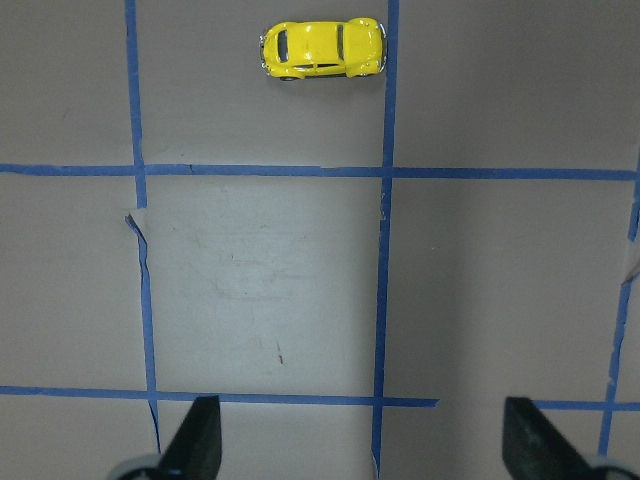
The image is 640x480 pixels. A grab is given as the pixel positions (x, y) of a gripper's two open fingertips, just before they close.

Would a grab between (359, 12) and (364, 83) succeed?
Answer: Yes

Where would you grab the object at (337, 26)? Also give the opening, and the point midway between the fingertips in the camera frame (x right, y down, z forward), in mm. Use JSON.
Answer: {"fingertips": [[322, 14], [325, 88]], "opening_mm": 64, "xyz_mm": [1, -173, 423]}

